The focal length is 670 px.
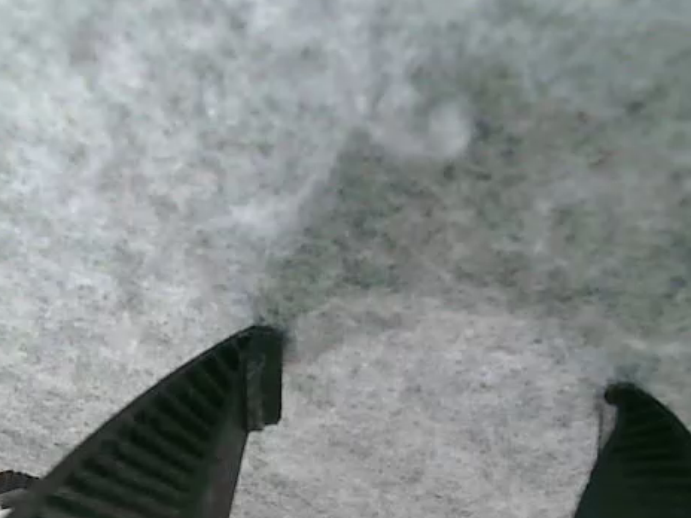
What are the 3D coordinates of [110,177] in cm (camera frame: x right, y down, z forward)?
(-3.4, -1.2, 9.7)

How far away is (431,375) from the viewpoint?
12.0 centimetres

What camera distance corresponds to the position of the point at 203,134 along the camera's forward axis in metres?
0.090

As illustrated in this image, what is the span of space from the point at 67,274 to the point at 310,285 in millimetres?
42

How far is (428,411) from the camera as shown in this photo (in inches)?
5.00

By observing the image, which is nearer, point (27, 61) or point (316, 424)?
point (27, 61)

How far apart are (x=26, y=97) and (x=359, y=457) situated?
9.5cm

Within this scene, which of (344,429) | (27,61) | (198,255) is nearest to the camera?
(27,61)

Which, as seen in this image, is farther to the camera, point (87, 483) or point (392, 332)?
point (392, 332)

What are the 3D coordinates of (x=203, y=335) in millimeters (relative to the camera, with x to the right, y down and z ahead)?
(-25, 14, 120)

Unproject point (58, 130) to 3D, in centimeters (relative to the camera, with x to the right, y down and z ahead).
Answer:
(-4.0, -1.8, 9.2)

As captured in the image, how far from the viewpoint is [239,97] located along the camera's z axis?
0.085 meters

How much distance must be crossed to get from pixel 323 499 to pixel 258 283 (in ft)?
0.238

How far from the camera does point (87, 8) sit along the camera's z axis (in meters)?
0.078

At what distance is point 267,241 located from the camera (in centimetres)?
10.3

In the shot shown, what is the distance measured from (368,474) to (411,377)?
37 millimetres

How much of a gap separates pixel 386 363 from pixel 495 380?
19mm

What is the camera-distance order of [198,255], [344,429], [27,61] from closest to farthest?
1. [27,61]
2. [198,255]
3. [344,429]

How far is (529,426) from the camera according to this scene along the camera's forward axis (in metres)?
0.127

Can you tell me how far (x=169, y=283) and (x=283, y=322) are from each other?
21mm

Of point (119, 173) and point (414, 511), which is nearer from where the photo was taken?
point (119, 173)

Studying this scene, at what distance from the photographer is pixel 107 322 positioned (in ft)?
0.398

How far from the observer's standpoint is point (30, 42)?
3.24 inches
